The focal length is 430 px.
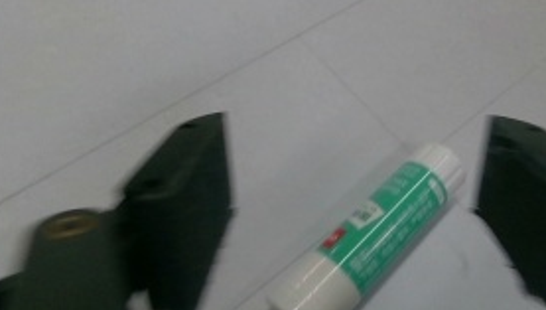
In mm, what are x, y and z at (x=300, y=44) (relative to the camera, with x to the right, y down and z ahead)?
(15, -57, 228)

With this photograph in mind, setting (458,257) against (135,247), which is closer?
(135,247)

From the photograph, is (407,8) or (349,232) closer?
(349,232)

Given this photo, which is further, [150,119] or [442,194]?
[150,119]

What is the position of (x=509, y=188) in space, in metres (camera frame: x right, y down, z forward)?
(0.051, 0.007, 0.086)

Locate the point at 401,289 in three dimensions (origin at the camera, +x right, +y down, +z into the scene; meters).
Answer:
(0.053, 0.056, 0.169)

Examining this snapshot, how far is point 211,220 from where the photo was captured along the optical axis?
3.70 inches

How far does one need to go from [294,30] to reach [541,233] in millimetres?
180

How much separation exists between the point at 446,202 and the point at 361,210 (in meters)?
0.04

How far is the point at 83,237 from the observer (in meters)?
0.08

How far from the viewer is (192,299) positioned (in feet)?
0.28

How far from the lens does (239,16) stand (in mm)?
235

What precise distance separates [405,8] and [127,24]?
0.15 m

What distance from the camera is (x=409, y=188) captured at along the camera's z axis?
0.536 feet

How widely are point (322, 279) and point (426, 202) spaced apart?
5.3 centimetres

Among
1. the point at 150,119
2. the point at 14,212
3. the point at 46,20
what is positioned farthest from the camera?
the point at 46,20

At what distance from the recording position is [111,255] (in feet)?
0.24

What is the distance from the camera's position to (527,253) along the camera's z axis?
80mm

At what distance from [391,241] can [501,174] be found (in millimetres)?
74

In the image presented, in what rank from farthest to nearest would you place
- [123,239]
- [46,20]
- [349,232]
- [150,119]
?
[46,20], [150,119], [349,232], [123,239]

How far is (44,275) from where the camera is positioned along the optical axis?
69mm

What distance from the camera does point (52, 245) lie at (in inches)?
2.96
